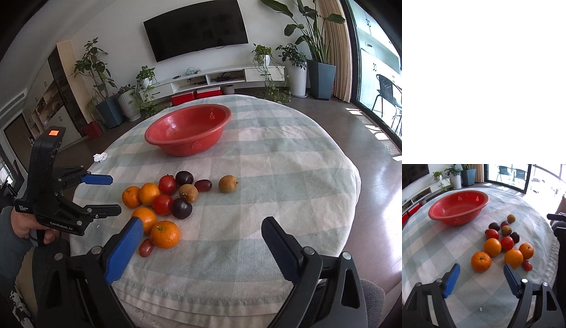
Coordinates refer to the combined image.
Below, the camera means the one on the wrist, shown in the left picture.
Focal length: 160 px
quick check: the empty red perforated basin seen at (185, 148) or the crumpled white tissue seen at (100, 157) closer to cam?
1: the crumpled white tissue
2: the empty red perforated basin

2

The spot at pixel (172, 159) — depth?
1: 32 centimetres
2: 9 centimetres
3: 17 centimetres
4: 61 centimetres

1

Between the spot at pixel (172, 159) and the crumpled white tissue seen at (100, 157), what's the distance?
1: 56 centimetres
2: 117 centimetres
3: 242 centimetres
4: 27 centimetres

4

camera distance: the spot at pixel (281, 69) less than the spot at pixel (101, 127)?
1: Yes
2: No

1

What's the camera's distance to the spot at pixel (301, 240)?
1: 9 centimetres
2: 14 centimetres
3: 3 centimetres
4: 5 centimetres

2

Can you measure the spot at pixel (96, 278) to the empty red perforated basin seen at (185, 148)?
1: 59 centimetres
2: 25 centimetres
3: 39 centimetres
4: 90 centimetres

2

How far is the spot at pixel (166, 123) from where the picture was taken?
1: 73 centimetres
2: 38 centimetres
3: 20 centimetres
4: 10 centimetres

2

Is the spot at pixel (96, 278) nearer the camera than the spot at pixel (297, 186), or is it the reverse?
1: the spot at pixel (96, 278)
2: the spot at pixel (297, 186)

1

